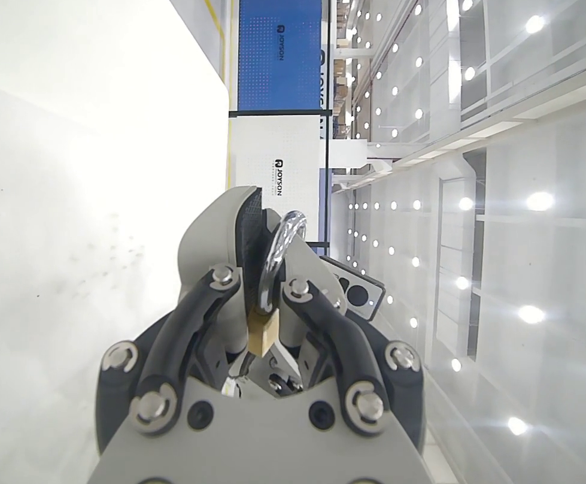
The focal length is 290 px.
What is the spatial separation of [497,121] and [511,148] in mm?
522

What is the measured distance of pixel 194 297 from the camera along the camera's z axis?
84mm

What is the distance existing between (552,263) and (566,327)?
2.351 feet

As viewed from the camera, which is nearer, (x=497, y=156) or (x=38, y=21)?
(x=38, y=21)

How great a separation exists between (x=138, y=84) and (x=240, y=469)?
32.6 cm

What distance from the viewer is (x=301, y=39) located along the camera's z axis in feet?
9.109

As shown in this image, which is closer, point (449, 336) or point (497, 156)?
point (497, 156)

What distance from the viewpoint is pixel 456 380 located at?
4.921 metres

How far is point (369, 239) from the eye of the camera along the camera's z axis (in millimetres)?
6942

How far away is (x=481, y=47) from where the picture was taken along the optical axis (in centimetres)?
385.5

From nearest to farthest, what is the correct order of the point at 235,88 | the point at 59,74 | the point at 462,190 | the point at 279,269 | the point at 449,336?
the point at 279,269
the point at 59,74
the point at 235,88
the point at 462,190
the point at 449,336

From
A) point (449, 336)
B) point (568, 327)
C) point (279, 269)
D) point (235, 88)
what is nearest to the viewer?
point (279, 269)

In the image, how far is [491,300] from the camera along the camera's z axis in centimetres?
428.8

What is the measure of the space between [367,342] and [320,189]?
3104 millimetres

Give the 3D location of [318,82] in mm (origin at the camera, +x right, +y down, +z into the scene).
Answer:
(275, -1654, 2866)

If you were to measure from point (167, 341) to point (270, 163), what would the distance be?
3042mm

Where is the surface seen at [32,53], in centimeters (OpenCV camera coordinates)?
(-16.1, -11.5, 14.4)

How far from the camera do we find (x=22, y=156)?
0.494 feet

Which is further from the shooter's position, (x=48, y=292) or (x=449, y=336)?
(x=449, y=336)

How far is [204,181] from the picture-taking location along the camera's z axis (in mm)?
507

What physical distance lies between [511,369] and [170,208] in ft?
16.558

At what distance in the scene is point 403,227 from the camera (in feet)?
20.131

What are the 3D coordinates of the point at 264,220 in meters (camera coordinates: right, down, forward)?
(-0.012, -0.009, 0.123)
